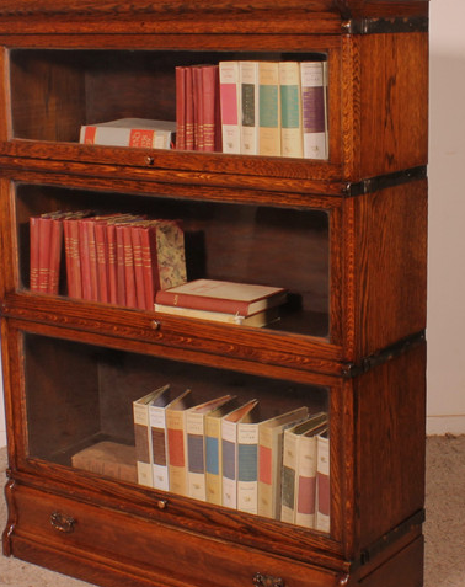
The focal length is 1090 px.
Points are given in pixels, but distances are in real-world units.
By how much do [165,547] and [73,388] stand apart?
1.79ft

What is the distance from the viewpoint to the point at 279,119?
7.70 ft

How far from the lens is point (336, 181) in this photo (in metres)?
2.21

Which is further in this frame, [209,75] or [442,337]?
[442,337]

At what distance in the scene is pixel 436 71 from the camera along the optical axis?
11.3ft

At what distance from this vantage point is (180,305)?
256 cm

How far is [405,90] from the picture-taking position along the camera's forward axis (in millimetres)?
2326

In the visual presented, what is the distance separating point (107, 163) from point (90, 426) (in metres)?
0.79

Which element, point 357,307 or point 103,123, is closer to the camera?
point 357,307

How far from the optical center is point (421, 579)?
2675 mm

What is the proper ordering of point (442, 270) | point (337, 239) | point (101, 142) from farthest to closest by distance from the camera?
point (442, 270) → point (101, 142) → point (337, 239)

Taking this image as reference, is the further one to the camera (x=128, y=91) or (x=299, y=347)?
(x=128, y=91)

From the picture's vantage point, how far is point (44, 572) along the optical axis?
2847mm

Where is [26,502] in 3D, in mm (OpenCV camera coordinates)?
(-555, 563, 2905)

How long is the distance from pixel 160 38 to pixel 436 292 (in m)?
1.57

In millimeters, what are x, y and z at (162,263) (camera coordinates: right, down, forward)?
(-171, -73, 2669)

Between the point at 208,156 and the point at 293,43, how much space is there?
1.06 ft

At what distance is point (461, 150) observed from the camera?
3506mm

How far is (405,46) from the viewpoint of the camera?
7.56 ft

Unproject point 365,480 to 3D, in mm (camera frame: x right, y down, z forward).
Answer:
(292, 409, 2372)

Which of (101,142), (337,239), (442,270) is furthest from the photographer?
(442,270)

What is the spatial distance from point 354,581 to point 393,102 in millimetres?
1040

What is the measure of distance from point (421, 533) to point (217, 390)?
23.8 inches
